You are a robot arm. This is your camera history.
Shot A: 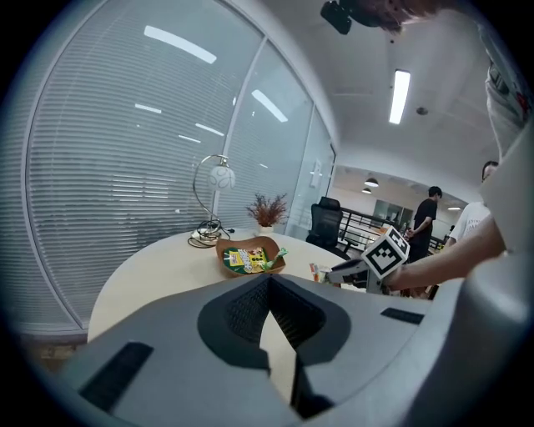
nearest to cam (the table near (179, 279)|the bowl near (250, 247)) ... the table
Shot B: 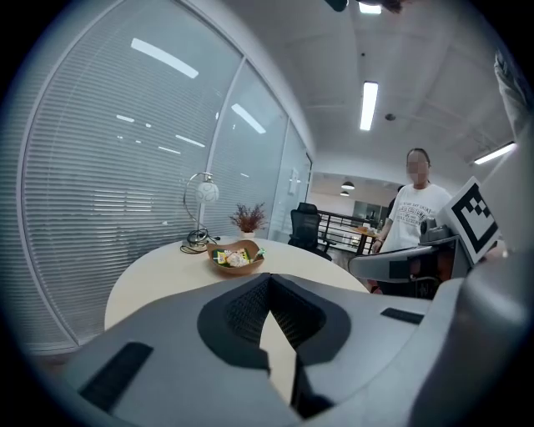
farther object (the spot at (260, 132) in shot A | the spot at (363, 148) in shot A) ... the spot at (363, 148) in shot A
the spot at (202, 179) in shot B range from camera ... 798 millimetres
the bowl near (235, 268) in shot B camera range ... 384 millimetres
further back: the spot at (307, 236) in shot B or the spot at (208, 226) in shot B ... the spot at (307, 236) in shot B
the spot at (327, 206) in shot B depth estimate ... 4114 millimetres
